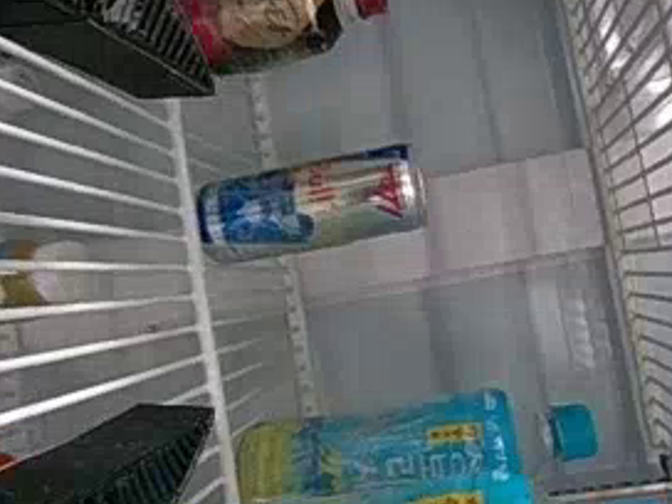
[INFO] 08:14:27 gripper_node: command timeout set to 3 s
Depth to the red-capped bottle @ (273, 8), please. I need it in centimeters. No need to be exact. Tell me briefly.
Close to 33 centimeters.

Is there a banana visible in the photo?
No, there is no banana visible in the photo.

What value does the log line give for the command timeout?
3 s

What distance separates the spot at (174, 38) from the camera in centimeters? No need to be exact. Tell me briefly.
Close to 16 centimeters.

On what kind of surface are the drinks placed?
On a white wire shelf

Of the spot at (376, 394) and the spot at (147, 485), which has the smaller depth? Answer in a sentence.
The spot at (147, 485) is nearer.

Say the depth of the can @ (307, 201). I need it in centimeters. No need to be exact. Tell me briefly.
Approximately 31 centimeters.

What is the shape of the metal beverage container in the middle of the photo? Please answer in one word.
Cylindrical

